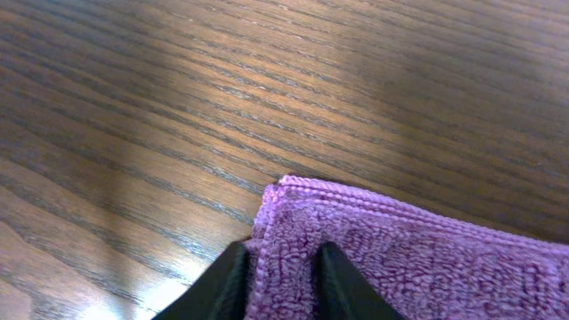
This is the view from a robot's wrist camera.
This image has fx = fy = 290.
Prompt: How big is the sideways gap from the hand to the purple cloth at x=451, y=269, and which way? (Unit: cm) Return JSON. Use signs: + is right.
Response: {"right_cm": 5.5}

